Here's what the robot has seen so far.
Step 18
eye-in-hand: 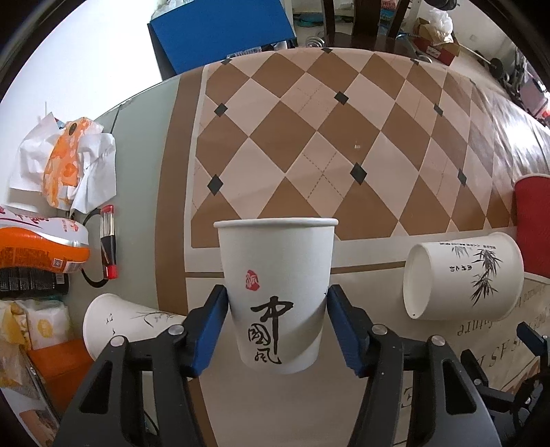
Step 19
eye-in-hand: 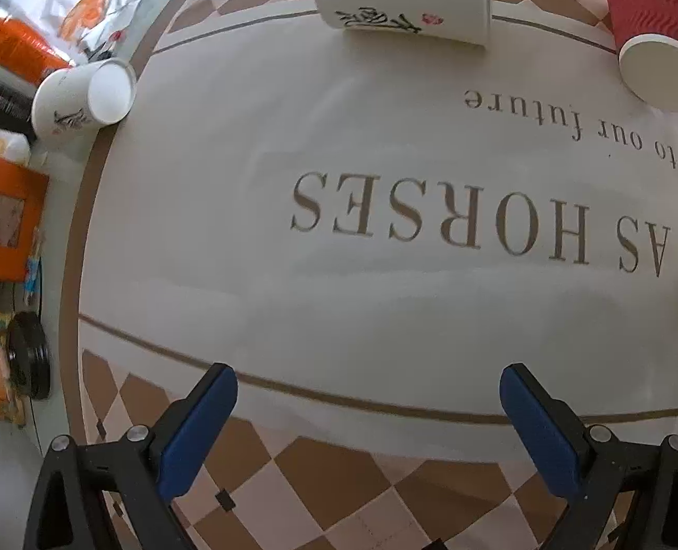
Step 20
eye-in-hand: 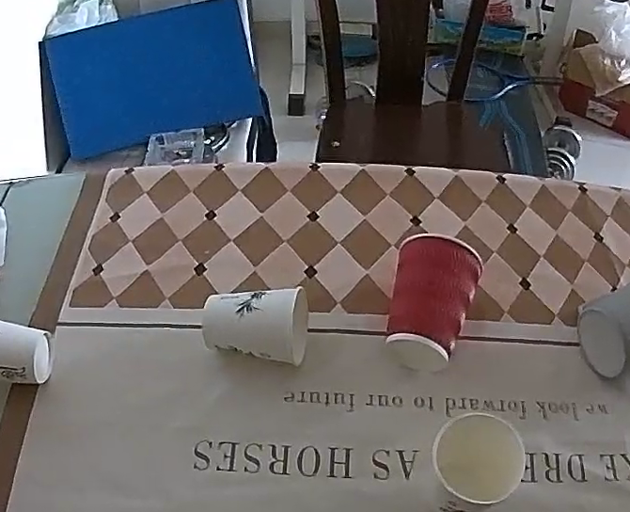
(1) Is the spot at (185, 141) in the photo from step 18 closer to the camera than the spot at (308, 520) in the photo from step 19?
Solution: No
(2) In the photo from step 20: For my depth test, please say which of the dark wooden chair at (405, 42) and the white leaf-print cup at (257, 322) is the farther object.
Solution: The dark wooden chair
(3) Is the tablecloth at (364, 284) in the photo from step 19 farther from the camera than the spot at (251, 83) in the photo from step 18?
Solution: No
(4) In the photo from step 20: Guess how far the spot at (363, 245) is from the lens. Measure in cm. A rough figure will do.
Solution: 66 centimeters
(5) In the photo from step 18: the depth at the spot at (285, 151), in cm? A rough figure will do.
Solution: 20 centimeters
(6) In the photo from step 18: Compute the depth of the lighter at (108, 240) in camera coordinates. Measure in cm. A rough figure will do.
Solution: 22 centimeters
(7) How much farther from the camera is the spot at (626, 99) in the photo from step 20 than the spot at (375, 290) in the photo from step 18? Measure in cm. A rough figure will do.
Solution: 185 centimeters
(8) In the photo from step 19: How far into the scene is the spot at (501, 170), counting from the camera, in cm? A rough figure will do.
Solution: 13 centimeters
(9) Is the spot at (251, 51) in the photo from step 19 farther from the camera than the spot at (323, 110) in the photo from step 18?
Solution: No
